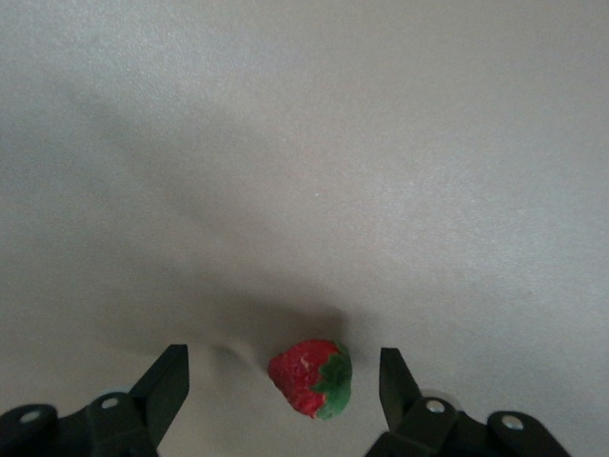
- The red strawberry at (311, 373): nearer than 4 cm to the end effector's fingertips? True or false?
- True
